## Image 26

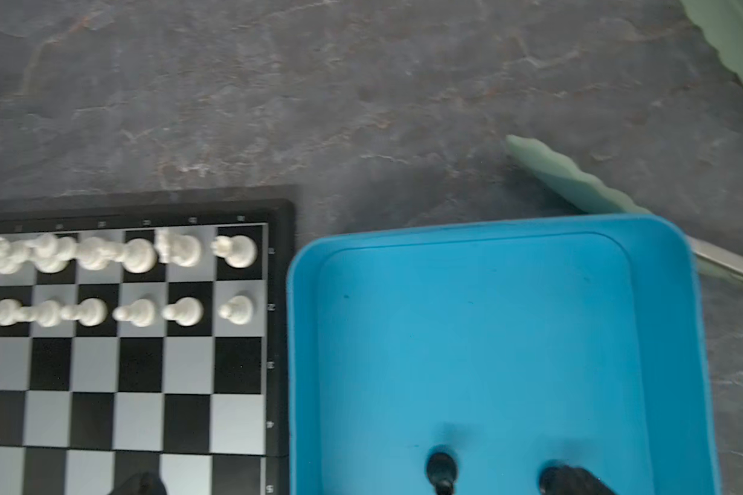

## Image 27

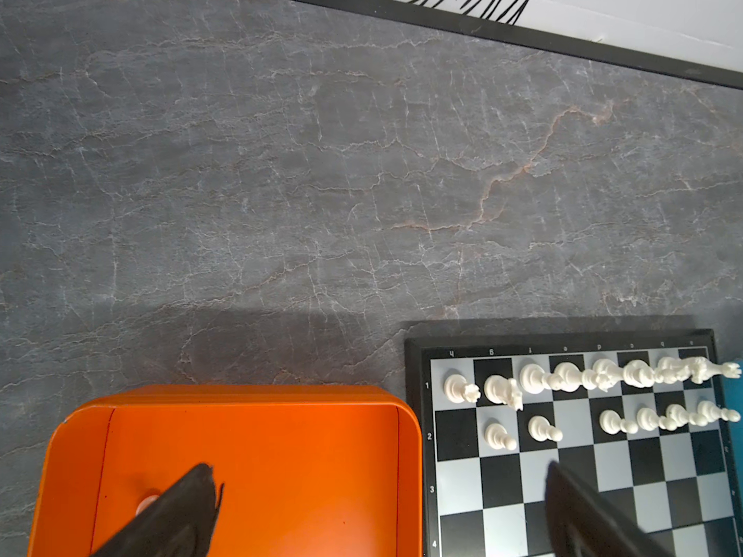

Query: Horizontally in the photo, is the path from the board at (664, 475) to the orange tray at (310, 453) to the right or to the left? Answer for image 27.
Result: left
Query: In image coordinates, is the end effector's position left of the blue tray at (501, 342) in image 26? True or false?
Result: True
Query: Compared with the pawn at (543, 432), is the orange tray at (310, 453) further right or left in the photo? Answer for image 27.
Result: left
